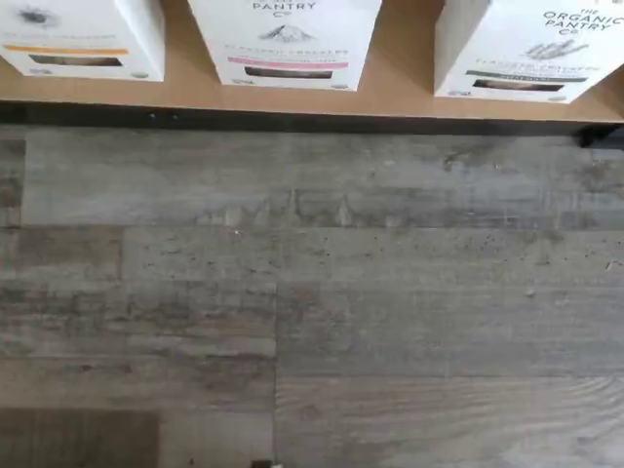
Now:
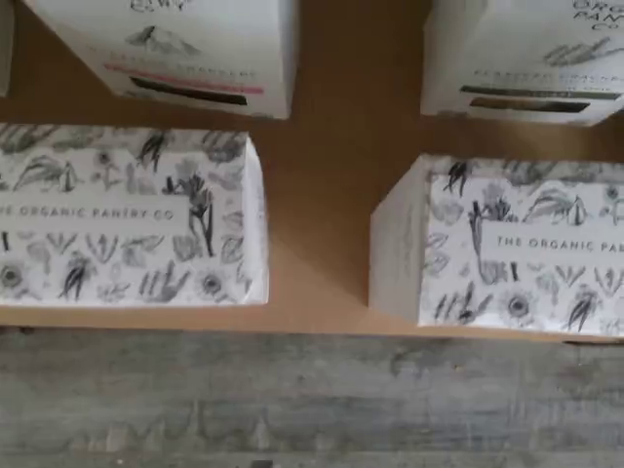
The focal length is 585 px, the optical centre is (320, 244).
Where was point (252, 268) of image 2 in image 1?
out of view
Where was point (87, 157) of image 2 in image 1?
out of view
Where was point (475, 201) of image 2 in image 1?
out of view
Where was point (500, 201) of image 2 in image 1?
out of view
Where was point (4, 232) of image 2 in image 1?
out of view
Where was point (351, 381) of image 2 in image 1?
[413, 176]
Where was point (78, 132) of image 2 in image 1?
out of view
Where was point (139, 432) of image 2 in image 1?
[250, 211]
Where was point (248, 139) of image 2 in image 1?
out of view
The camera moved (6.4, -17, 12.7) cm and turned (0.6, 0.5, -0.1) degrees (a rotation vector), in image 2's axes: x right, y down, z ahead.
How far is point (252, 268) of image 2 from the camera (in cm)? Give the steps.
In image 1: out of view, so can't triangulate
Estimated depth: about 21.8 cm
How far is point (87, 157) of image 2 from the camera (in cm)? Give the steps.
In image 1: out of view, so can't triangulate
Estimated depth: about 21.3 cm
